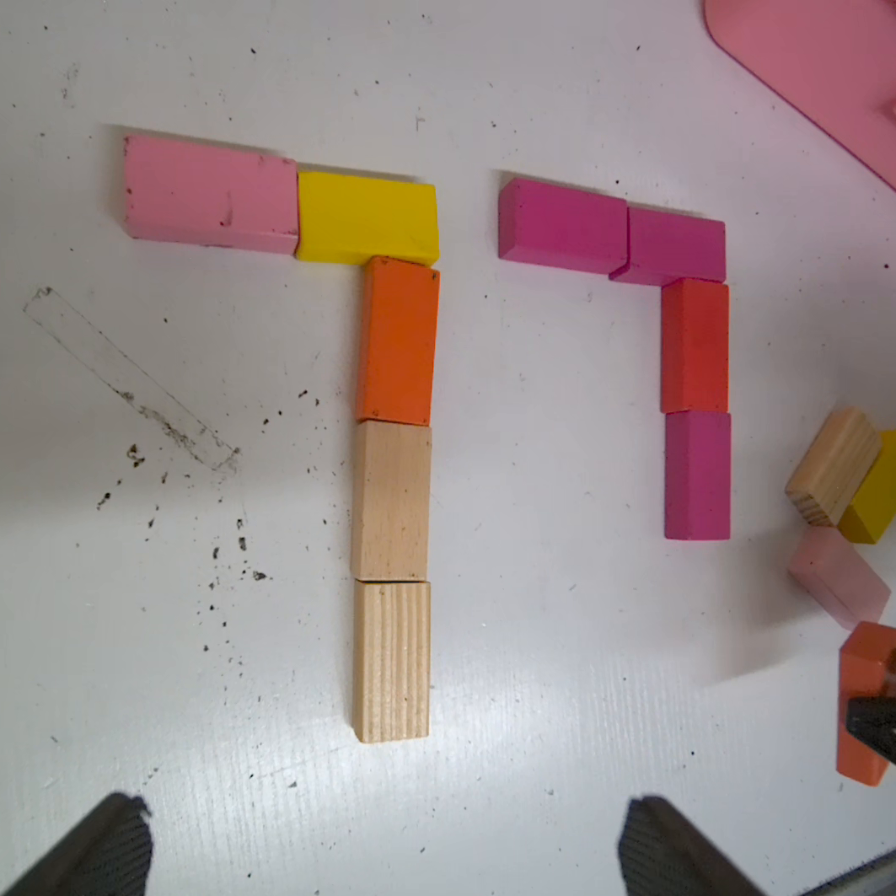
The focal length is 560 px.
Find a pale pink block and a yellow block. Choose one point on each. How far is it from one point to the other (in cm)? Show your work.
Pale pink block: pixel (203, 195), depth ≈ 20.1 cm
Yellow block: pixel (367, 216), depth ≈ 22.1 cm
Difference across the image ≈ 5.8 cm
Depth difference = 22.1 - 20.1 = 2.0 cm
Distance = sqrt(difference across the image^2 + depth difference^2) = sqrt(5.8^2 + 2.0^2) = 6.1 cm
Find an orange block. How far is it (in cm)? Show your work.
Position in the image: (400, 286)
Edge pixels: (361, 338), (434, 343)
Size in the image = sqrt((434 - 361)^2 + (343 - 338)^2) = 73 px
True size ≈ 3.0 cm
Distance from the camera = focal length * true size / size in the image = 560 * 3.0 / 73 = 23.0 cm
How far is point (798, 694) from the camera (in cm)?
31.8
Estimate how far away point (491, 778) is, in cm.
25.6
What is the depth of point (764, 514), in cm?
30.9
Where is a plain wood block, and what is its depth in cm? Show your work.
Position in the image: (388, 448)
Edge pixels: (353, 499), (428, 502)
Size in the image = sqrt((428 - 353)^2 + (502 - 499)^2) = 75 px
True size ≈ 3.1 cm
Distance from the camera = focal length * true size / size in the image = 560 * 3.1 / 75 = 23.1 cm
